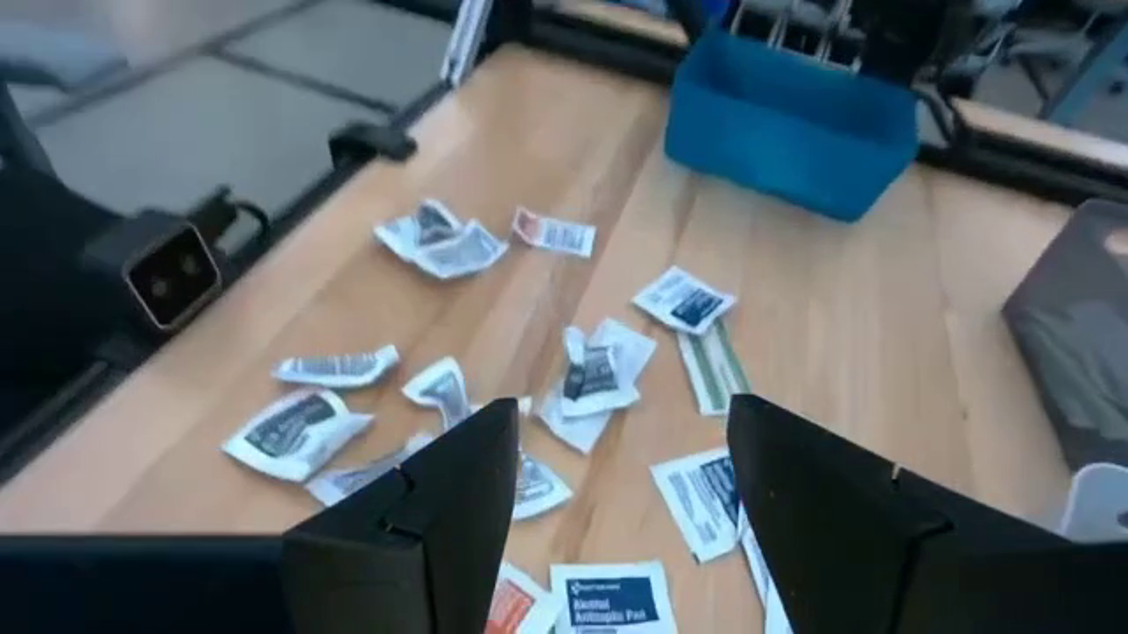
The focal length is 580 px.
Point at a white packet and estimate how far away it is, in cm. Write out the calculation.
Position in the image: (682, 302)
Edge pixels: (650, 284), (714, 318)
Apparent span = sqrt((714 - 650)^2 + (318 - 284)^2) = 72 px
Actual span ≈ 4.5 cm
Distance from the camera = focal length * actual span / apparent span = 580 * 4.5 / 72 = 36.2 cm
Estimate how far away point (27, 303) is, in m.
0.51
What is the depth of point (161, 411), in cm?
26.5
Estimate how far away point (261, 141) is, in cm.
165.1
